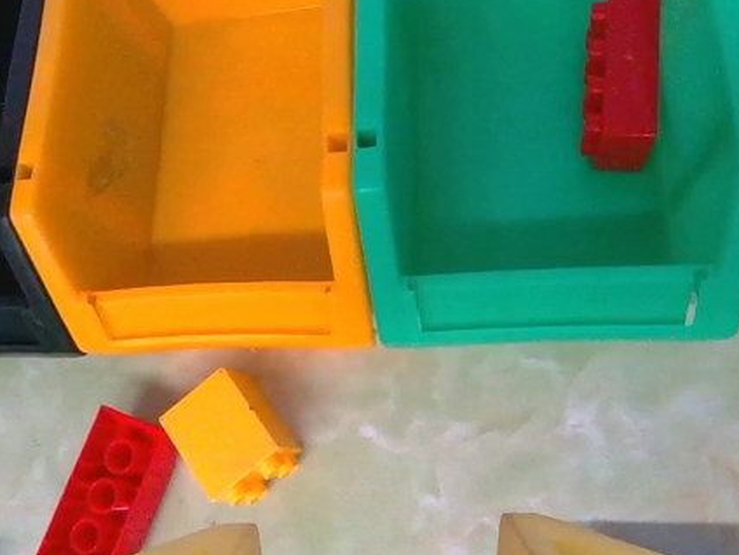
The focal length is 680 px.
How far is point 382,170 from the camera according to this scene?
0.209 metres

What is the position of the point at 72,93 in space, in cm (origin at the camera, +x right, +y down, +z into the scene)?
(-11.2, -7.0, 25.5)

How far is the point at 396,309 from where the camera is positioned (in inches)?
9.20

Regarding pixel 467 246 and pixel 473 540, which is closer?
pixel 473 540

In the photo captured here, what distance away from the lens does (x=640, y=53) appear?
0.825ft

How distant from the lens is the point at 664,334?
0.227 m

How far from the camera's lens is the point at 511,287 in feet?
0.745

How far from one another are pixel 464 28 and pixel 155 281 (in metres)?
0.178

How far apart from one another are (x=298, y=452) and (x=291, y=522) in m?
0.027

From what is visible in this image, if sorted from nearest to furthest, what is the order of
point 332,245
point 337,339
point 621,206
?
point 332,245 < point 337,339 < point 621,206

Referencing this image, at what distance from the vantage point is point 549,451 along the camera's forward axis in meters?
0.253

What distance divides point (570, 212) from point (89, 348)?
19.9cm

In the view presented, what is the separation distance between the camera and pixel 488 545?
24.9 centimetres

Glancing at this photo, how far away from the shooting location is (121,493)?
0.261m

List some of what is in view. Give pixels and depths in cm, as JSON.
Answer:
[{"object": "green bin", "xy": [499, 301], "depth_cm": 23.0}, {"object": "orange bin", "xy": [206, 309], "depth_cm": 25.1}]

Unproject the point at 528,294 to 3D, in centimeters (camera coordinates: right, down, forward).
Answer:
(5.3, 0.6, 22.8)
